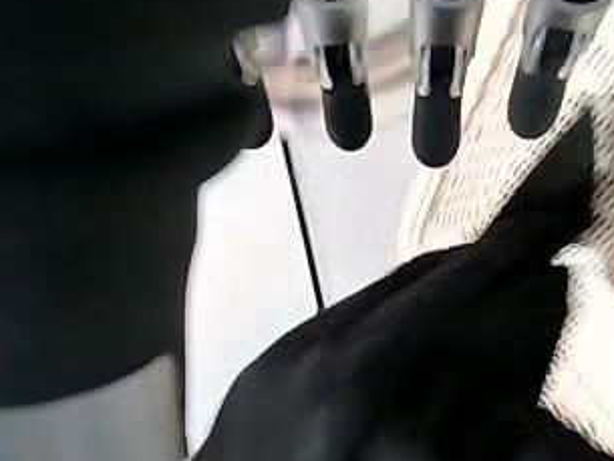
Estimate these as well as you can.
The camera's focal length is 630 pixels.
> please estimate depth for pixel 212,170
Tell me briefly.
The depth of pixel 212,170 is 7.1cm.
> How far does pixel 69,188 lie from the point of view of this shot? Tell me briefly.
The scene depth at pixel 69,188 is 6.3cm.
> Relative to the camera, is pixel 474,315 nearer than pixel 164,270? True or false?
false
